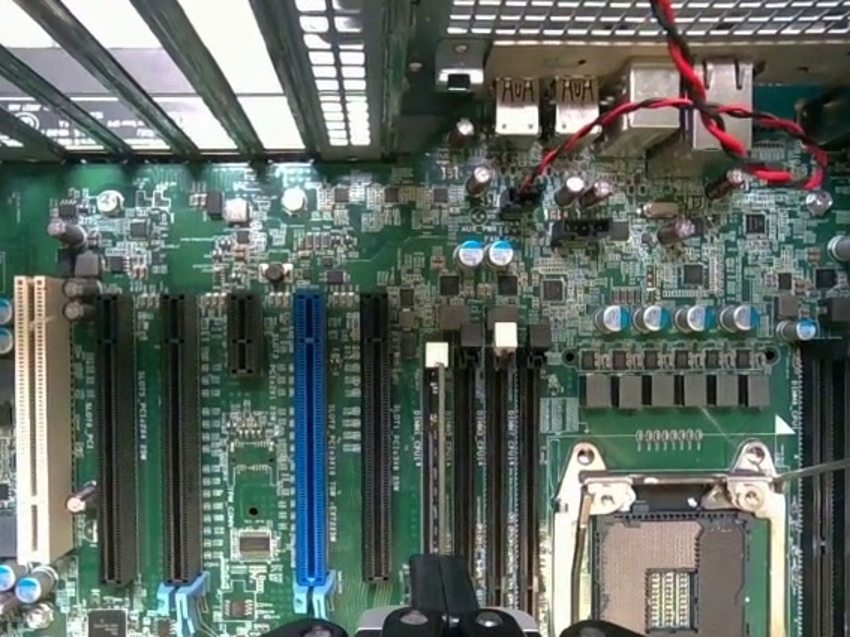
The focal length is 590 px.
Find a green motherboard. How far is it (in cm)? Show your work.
Pixel: (649, 409)
Endpoints: (47, 428), (800, 415)
Size in the image = √((800 − 47)² + (428 − 415)²) = 753 px
Physical size ≈ 23.9 cm
Depth = focal length × physical size / size in the image = 590 × 23.9 / 753 = 18.7 cm
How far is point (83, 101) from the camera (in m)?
0.147
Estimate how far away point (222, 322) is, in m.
0.190
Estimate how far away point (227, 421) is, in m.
0.190
